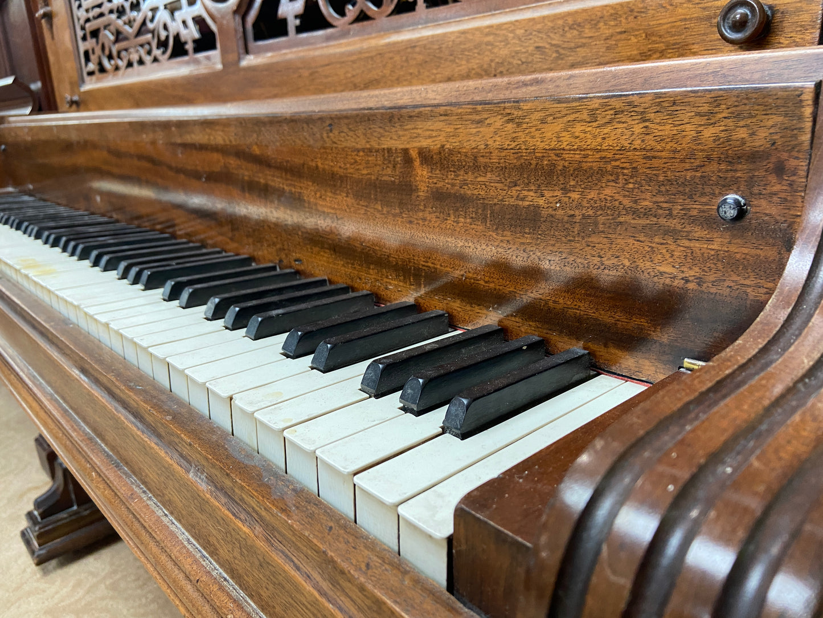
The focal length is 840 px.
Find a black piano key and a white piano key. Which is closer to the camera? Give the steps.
Black piano key: at (515, 392), depth ≈ 40.9 cm
White piano key: at (452, 460), depth ≈ 36.6 cm
Comparison: 36.6 < 40.9
Closer: white piano key
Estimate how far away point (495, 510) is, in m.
0.311
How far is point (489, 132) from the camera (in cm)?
46.2
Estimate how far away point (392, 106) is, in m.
0.514
